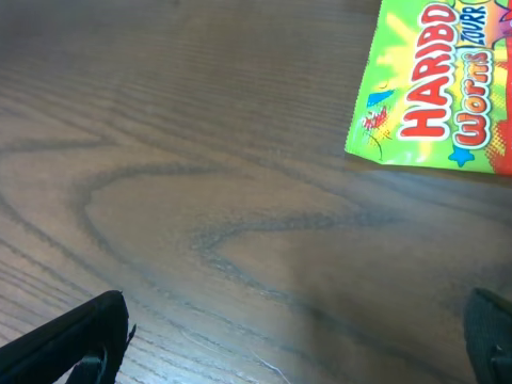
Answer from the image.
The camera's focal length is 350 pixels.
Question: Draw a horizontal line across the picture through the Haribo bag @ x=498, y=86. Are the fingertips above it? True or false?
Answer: False.

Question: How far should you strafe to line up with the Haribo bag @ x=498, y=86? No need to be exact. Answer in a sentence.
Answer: To line the gripper up with the Haribo bag, it needs to move 113 millimetres to the right.

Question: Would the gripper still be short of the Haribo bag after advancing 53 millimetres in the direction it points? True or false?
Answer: True.

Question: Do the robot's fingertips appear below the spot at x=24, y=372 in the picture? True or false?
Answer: False.

